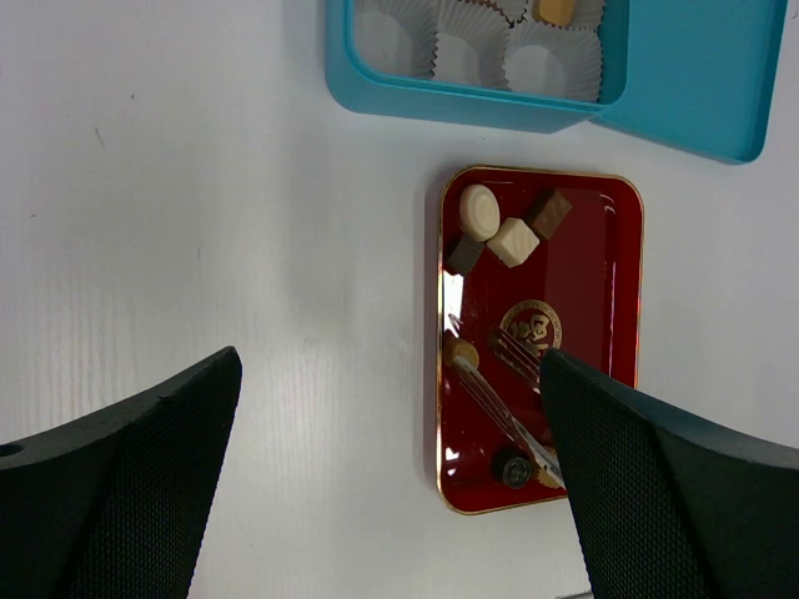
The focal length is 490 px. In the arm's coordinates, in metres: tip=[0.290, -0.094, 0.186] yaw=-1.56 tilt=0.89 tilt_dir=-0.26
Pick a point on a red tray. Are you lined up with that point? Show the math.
Red tray: pixel (576, 290)
Spot straight below the gripper: (308, 322)
Gap right in the picture ≈ 0.202 m
Gap up in the picture ≈ 0.020 m
Picture right, in the arm's axes = (cos(yaw), sin(yaw)) = (cos(-1.56), sin(-1.56)) = (0.011, -1.000)
Picture up, in the arm's axes = (-sin(yaw), cos(yaw)) = (1.000, 0.011)
Move = gap right × picture right + gap up × picture up = 0.202 × (0.011, -1.000) + 0.020 × (1.000, 0.011) = (0.022, -0.202) m
Goal = tip + move = (0.290, -0.094) + (0.022, -0.202) = (0.312, -0.296) m
Length of the move = √(0.022² + (-0.202)²) = 0.203 m
Lined up (within 0.02 m)? 0.203 ≥ 0.02, so no
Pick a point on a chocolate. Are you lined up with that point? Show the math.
Chocolate: pixel (551, 209)
Spot straight below the gripper: (308, 322)
Gap right in the picture ≈ 0.167 m
Gap up in the picture ≈ 0.077 m
Picture right, in the arm's axes = (cos(yaw), sin(yaw)) = (cos(-1.56), sin(-1.56)) = (0.011, -1.000)
Picture up, in the arm's axes = (-sin(yaw), cos(yaw)) = (1.000, 0.011)
Move = gap right × picture right + gap up × picture up = 0.167 × (0.011, -1.000) + 0.077 × (1.000, 0.011) = (0.079, -0.166) m
Goal = tip + move = (0.290, -0.094) + (0.079, -0.166) = (0.369, -0.260) m
Length of the move = √(0.079² + (-0.166)²) = 0.184 m
Lined up (within 0.02 m)? 0.184 ≥ 0.02, so no
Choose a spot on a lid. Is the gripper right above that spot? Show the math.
Lid: pixel (703, 56)
Spot straight below the gripper: (308, 322)
Gap right in the picture ≈ 0.320 m
Gap up in the picture ≈ 0.211 m
Picture right, in the arm's axes = (cos(yaw), sin(yaw)) = (cos(-1.56), sin(-1.56)) = (0.011, -1.000)
Picture up, in the arm's axes = (-sin(yaw), cos(yaw)) = (1.000, 0.011)
Move = gap right × picture right + gap up × picture up = 0.320 × (0.011, -1.000) + 0.211 × (1.000, 0.011) = (0.215, -0.318) m
Goal = tip + move = (0.290, -0.094) + (0.215, -0.318) = (0.505, -0.412) m
Length of the move = √(0.215² + (-0.318)²) = 0.384 m
Lined up (within 0.02 m)? 0.384 ≥ 0.02, so no
